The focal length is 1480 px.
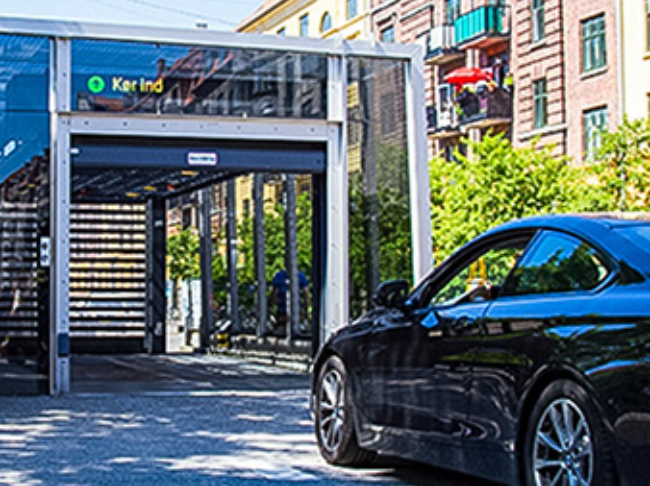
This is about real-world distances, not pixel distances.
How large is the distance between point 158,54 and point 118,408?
4.81m

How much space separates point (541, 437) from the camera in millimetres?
6434

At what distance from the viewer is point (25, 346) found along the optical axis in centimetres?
1690

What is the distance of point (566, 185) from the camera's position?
31691 millimetres

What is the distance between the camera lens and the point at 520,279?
22.9ft

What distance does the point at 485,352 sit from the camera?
6975 mm

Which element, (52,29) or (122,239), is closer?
(52,29)

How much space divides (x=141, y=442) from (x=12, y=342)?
626cm

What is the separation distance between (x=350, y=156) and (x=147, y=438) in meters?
7.99

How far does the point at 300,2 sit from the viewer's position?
68.0 metres

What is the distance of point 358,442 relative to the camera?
28.1ft

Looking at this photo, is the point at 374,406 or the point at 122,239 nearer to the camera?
the point at 374,406

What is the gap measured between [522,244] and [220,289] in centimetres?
2300

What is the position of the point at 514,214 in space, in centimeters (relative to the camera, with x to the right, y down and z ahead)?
(396, -61, 3088)

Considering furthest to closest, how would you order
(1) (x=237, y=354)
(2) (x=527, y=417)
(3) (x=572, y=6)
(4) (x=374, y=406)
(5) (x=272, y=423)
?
(3) (x=572, y=6), (1) (x=237, y=354), (5) (x=272, y=423), (4) (x=374, y=406), (2) (x=527, y=417)

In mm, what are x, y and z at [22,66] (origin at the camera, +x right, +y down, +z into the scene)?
(-3326, -1949, 16831)

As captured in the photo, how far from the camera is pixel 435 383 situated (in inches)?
294

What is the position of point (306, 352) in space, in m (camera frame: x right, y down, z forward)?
(-0.27, 1.63, 22.11)

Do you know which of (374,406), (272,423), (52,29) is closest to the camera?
(374,406)

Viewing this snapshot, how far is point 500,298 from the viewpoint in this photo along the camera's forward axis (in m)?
7.06

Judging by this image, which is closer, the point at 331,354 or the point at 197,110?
the point at 331,354

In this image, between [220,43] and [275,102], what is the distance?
47.5 inches

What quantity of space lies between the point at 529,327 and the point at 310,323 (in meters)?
14.2
